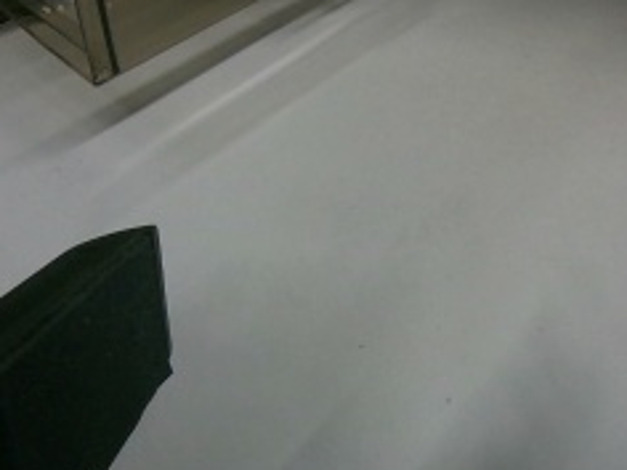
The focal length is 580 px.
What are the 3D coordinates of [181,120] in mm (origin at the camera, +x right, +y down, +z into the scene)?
(-44, -39, 204)

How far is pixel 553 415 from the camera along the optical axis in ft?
0.46

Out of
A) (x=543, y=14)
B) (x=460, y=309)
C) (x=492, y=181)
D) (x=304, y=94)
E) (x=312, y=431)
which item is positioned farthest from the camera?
(x=543, y=14)

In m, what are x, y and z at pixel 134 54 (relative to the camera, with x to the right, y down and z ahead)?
(-0.053, -0.054, 0.179)

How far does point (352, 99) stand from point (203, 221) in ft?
0.25

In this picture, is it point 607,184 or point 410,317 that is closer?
point 410,317

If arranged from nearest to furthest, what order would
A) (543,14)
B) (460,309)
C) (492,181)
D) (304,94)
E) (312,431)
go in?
1. (312,431)
2. (460,309)
3. (492,181)
4. (304,94)
5. (543,14)

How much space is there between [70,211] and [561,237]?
14.9 centimetres

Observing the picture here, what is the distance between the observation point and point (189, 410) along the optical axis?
0.14m

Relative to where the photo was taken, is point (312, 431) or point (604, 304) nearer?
point (312, 431)

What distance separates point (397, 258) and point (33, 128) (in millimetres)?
126

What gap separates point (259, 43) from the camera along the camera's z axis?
0.23 m

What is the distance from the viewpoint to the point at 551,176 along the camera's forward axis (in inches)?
7.50

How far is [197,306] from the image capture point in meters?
0.16

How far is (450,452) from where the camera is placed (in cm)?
13.5

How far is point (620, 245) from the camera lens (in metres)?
0.17

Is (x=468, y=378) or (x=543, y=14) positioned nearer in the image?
(x=468, y=378)

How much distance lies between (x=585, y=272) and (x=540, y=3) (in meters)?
0.15

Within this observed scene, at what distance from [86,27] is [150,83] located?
5.4cm

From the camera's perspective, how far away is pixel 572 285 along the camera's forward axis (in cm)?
16.4

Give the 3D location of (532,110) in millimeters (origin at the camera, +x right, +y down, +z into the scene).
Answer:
(84, -48, 212)

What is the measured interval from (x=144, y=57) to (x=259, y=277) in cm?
7.7

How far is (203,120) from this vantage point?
0.20 meters
